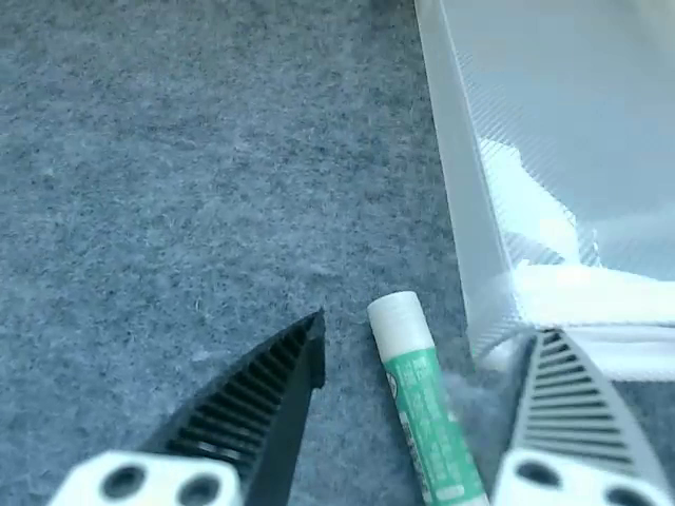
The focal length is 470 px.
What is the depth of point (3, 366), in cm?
18.7
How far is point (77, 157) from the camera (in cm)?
22.5
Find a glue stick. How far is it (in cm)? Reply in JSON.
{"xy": [419, 416], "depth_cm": 16.5}
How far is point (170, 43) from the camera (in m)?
0.250
